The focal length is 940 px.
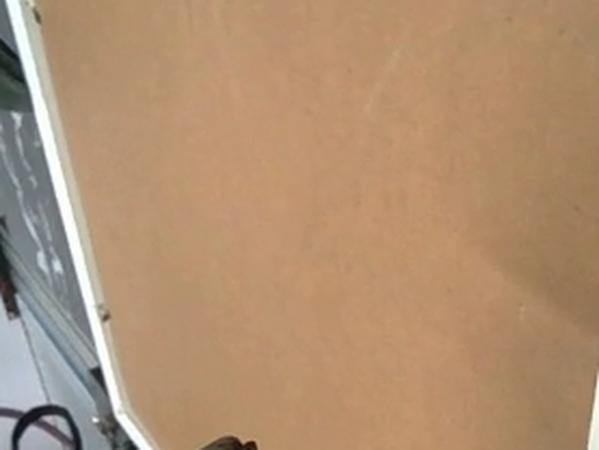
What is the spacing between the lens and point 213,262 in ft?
1.035

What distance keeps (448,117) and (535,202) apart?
26mm

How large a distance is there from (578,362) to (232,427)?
20.6cm

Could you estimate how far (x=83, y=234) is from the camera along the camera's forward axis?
1.447 feet

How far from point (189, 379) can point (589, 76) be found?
26.2 cm

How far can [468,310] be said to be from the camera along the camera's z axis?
0.639 ft

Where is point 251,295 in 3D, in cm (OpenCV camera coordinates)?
(-1.4, 2.2, 29.5)

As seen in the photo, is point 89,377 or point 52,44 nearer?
point 52,44

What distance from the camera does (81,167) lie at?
413 millimetres

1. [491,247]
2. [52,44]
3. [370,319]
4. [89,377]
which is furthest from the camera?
[89,377]

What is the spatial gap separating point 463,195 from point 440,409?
58 millimetres

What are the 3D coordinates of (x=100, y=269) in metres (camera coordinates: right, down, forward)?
(-0.086, 0.021, 0.442)

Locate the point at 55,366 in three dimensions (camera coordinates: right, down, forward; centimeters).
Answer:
(-18.8, 11.4, 78.1)

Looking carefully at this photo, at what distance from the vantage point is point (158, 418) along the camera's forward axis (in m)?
0.440

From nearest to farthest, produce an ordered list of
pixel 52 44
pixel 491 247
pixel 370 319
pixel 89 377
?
pixel 491 247
pixel 370 319
pixel 52 44
pixel 89 377

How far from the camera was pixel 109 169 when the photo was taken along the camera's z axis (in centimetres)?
38.2

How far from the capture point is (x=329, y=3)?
209 mm

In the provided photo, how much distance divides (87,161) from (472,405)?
23.8 centimetres

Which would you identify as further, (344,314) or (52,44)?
(52,44)

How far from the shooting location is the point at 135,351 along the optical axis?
441 millimetres

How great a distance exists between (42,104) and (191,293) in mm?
121

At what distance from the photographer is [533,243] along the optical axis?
0.558 feet

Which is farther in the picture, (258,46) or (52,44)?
(52,44)
